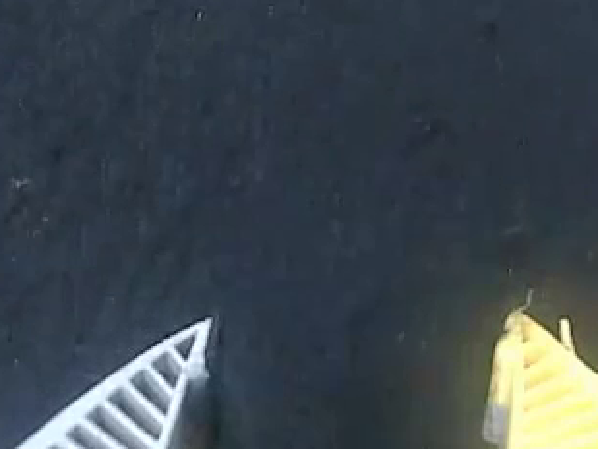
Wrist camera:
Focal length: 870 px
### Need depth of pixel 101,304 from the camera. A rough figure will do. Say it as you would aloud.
One hundred seventy-three millimetres.

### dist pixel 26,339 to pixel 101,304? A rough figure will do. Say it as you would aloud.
Fifteen millimetres.

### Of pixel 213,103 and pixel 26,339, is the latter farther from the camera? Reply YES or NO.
NO.

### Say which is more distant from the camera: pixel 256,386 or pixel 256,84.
Pixel 256,84.

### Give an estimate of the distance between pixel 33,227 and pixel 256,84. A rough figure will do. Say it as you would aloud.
Fifty-nine millimetres.

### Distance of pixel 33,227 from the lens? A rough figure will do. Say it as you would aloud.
One hundred eighty-one millimetres.

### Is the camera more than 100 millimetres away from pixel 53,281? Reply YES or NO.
YES.

